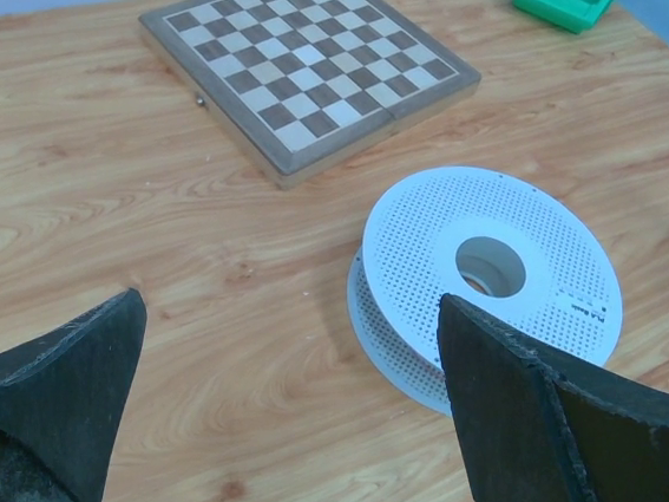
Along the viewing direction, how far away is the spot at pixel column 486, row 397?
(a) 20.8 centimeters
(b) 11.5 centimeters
(b)

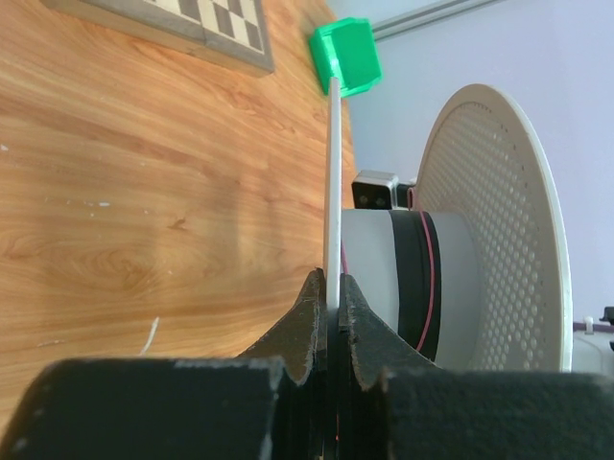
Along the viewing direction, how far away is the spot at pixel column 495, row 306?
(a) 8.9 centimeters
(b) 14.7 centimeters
(b)

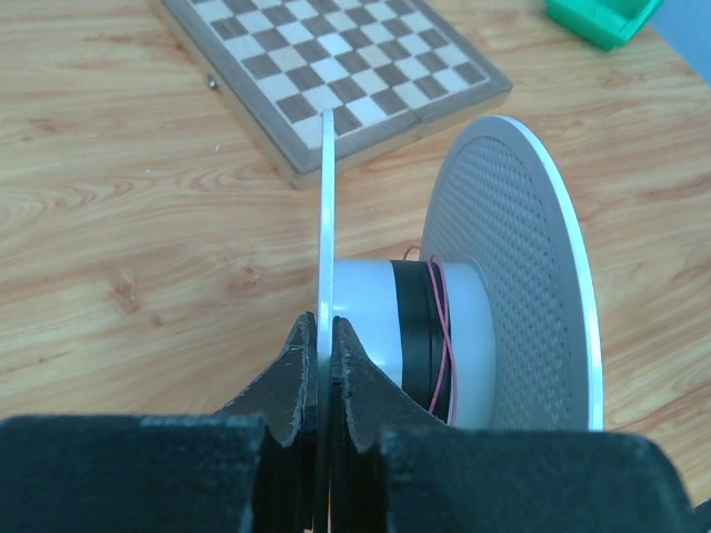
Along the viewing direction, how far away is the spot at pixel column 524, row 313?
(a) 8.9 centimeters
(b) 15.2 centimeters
(b)

